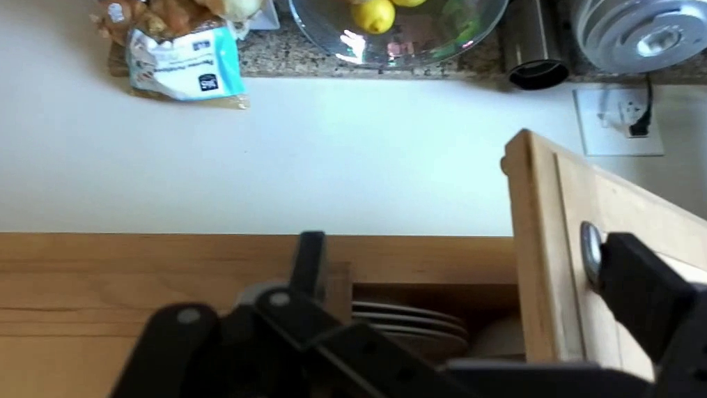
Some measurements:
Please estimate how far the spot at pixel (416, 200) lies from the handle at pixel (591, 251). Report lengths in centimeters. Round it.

62 centimeters

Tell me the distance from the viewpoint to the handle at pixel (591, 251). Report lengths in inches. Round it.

6 inches

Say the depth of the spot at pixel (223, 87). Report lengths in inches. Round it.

32 inches

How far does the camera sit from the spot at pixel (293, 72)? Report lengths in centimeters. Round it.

85 centimeters

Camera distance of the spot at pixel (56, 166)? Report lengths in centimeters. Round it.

81 centimeters

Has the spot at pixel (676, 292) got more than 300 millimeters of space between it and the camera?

no

